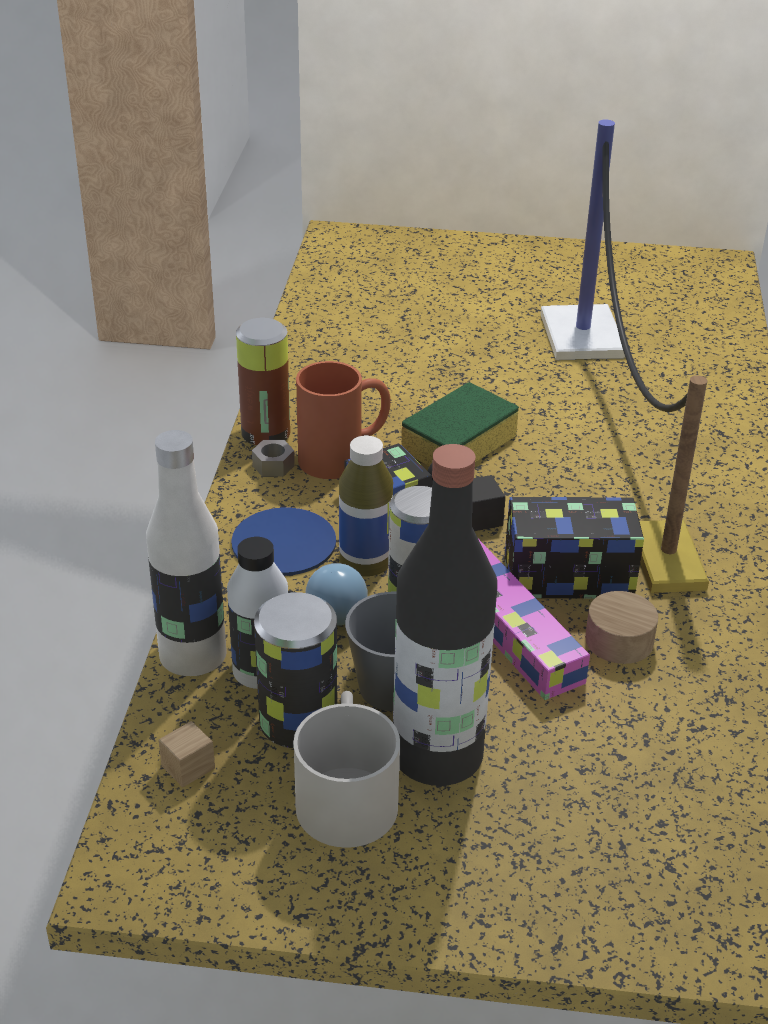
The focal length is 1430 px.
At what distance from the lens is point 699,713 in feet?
4.031

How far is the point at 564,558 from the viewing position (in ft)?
4.315

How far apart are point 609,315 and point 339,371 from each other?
42.4cm

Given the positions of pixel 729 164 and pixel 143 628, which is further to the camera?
pixel 143 628

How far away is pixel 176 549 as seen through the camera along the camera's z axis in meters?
1.170

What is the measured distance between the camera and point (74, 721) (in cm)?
231.4

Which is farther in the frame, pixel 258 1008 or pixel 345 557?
pixel 258 1008

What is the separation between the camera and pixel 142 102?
289.7 centimetres

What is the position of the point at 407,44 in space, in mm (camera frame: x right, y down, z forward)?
(30, -592, 1806)

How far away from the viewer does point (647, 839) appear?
1118 millimetres

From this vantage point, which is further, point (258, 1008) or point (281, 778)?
point (258, 1008)

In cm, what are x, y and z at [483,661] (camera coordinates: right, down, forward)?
(7.6, 11.5, 109.4)

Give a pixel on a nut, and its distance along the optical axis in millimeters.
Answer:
(273, 458), 1484 millimeters

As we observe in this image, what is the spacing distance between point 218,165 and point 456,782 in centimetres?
293.9

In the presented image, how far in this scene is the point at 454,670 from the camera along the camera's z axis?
108.1 centimetres

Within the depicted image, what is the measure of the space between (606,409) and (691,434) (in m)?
0.317

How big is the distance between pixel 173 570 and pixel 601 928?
443 millimetres

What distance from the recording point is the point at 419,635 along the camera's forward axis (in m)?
1.067

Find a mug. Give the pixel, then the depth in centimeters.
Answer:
[346,755], 115.9 centimeters
